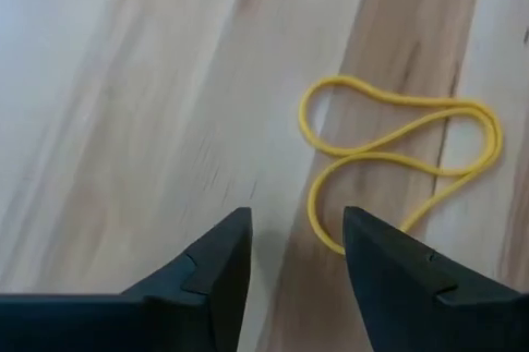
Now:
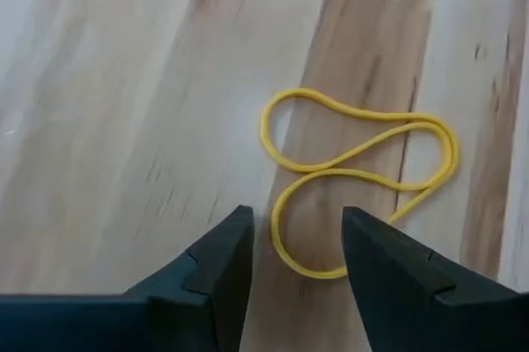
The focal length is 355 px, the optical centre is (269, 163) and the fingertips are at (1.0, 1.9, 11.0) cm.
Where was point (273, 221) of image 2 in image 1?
[310, 202]
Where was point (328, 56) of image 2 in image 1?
[367, 45]
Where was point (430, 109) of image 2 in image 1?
[472, 94]
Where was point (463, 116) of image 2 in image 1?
[509, 100]
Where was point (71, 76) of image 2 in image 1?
[133, 68]
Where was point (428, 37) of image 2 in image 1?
[471, 23]
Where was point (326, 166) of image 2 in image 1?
[363, 149]
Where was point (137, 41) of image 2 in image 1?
[191, 40]
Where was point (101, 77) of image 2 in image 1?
[160, 72]
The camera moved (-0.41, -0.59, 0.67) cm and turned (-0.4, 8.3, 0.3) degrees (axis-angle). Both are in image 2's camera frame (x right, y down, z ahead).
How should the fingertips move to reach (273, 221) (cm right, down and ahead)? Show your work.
Same point in image 1: (310, 202)
Lens distortion: small
Corrected for the turn = (310, 202) rotated by (0.4, -8.3, -0.3) degrees = (259, 199)
Disparity in y = 199 - 221 = -22 px
Pixels from centre = 199 - 163 = 36 px
Depth = (focal length * move down - pixels from centre * move ahead) / disparity = (355 * (-0.59) - 36 * 0.67) / (-22) = (-209.45 - 24.12) / (-22) = -233.57 / (-22) = 10.6 cm
Right of the camera = (x - centre x) * depth / focal length = (273 - 269) * 10.6 / 355 = 0.1 cm
Down from the camera = (y - centre y) * depth / focal length = (221 - 163) * 10.6 / 355 = 1.7 cm
Offset = (right, down, depth) - fingertips = (0.1, 1.7, 10.6) - (1.0, 1.9, 11.0) = (-0.9, -0.2, -0.4) cm
Is that point where the fingertips would close? yes
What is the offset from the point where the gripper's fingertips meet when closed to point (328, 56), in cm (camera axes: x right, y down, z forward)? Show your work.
Same point in image 1: (367, 45)
Lens distortion: small
Corrected for the turn = (367, 45) rotated by (0.4, -8.3, -0.3) degrees = (313, 45)
Disparity in x = 313 - 328 = -15 px
Pixels from centre = 313 - 269 = 44 px
Depth = (focal length * move right - pixels from centre * move ahead) / disparity = (355 * (-0.41) - 44 * 0.67) / (-15) = (-145.55 - 29.48) / (-15) = -175.03 / (-15) = 11.7 cm
Right of the camera = (x - centre x) * depth / focal length = (328 - 269) * 11.7 / 355 = 1.9 cm
Down from the camera = (y - centre y) * depth / focal length = (56 - 163) * 11.7 / 355 = -3.5 cm
Offset = (right, down, depth) - fingertips = (1.9, -3.5, 11.7) - (1.0, 1.9, 11.0) = (0.9, -5.4, 0.7) cm
Is that point where the fingertips would close? no
